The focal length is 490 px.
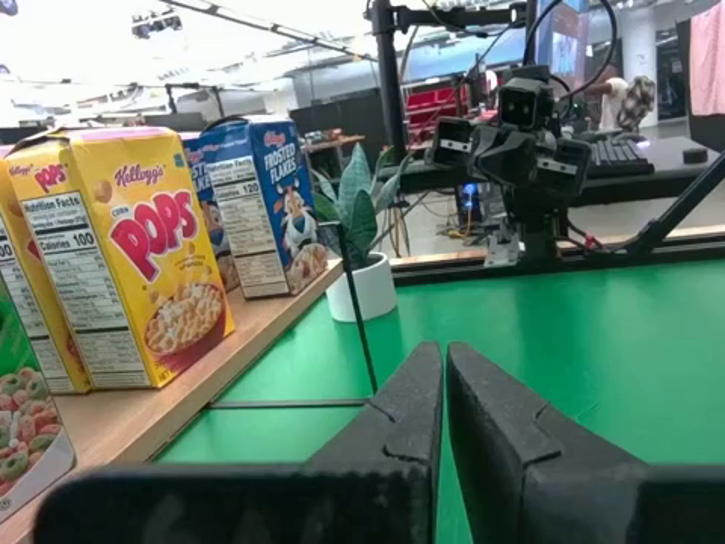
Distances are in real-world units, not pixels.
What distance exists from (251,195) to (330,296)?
1.245 feet

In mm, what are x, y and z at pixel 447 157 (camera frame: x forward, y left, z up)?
(605, -107, 142)

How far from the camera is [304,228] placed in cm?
37.7

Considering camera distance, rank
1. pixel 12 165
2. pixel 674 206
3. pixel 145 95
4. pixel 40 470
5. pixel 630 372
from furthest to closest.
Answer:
1. pixel 145 95
2. pixel 674 206
3. pixel 630 372
4. pixel 12 165
5. pixel 40 470

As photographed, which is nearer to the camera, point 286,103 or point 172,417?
point 172,417

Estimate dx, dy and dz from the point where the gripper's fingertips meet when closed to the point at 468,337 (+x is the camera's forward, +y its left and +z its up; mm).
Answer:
(458, -107, -57)

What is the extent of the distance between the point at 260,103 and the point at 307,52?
0.765 meters

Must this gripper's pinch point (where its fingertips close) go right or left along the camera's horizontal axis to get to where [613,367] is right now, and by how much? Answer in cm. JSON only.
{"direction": "right", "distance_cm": 21.8}

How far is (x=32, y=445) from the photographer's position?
0.182 meters

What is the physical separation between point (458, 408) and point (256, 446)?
0.401 metres

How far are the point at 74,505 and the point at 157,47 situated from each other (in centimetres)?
597.7

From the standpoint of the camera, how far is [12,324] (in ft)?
0.588

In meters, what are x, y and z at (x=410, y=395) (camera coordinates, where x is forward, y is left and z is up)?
(0.077, -0.008, -0.019)

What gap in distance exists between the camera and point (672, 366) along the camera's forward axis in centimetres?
42.1

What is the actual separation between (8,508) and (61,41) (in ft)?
19.694

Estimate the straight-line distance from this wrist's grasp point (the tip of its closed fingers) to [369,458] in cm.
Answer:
5.3

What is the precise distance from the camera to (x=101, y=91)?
17.194 feet

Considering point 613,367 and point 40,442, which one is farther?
point 613,367

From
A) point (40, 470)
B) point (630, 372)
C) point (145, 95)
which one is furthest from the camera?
point (145, 95)

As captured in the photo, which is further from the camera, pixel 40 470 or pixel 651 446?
pixel 651 446

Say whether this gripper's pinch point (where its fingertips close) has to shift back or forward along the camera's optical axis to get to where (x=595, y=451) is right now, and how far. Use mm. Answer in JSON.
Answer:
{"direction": "back", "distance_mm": 50}

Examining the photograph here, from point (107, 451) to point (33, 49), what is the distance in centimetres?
604.0

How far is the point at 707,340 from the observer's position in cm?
44.9

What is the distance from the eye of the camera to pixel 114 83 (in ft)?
17.135

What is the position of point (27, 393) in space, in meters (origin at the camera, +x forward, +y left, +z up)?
(0.182, 0.119, -0.043)

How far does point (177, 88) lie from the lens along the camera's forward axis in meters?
5.312

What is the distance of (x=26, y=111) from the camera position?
514.7 centimetres
